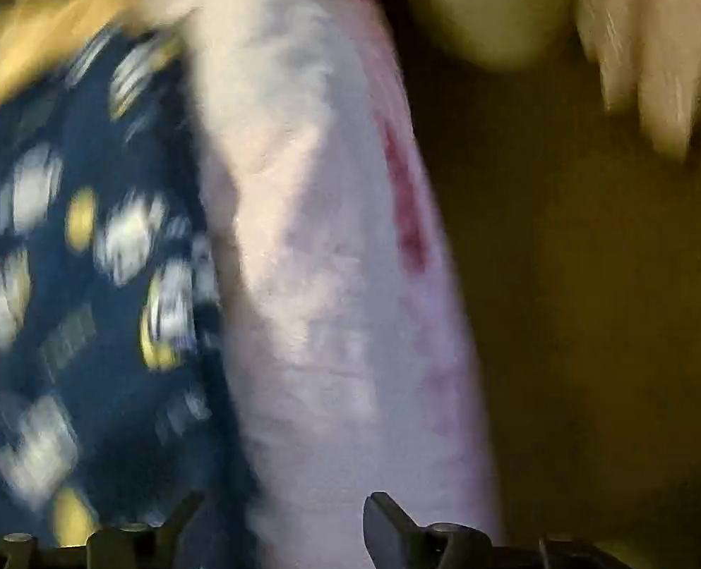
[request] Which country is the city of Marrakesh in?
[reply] Marrakesh is in Morocco.
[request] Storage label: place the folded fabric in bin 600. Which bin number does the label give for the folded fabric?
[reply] Bin 600
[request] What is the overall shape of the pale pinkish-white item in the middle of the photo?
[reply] Long and narrow
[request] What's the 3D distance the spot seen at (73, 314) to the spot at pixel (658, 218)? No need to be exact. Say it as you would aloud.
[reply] Thirty-eight inches
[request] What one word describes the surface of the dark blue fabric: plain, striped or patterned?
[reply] Patterned
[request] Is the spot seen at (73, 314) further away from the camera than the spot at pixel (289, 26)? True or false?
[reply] False
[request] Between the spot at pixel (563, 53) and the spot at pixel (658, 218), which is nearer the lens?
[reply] The spot at pixel (658, 218)
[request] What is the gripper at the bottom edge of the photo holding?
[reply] It doesn't appear to be holding anything.
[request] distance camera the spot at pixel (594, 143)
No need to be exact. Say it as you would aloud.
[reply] Thirty-eight inches
